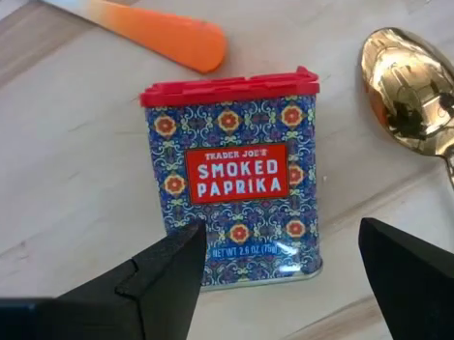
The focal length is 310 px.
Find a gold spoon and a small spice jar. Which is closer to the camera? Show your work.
Gold spoon: at (415, 90), depth ~ 14.6 cm
Small spice jar: at (230, 125), depth ~ 10.9 cm
Compare the depths: 10.9 < 14.6
Closer: small spice jar
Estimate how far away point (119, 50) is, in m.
0.143
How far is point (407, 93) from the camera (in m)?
0.146
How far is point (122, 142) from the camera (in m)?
0.155
